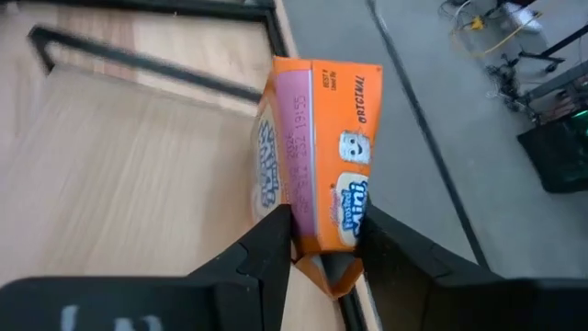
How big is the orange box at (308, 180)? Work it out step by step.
Actual size: about 7.4 cm
Opposite edges: (299, 268), (322, 61)
Size in the image = sqrt((322 - 299)^2 + (268 - 61)^2) = 208 px
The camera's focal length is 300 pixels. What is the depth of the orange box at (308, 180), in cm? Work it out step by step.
Depth = focal length * actual size / size in the image = 300 * 7.4 / 208 = 10.7 cm
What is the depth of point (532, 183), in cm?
207.4
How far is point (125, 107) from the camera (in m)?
0.203
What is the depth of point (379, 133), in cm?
169.6
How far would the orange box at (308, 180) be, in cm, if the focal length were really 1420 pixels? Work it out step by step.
Depth = focal length * actual size / size in the image = 1420 * 7.4 / 208 = 50.5 cm
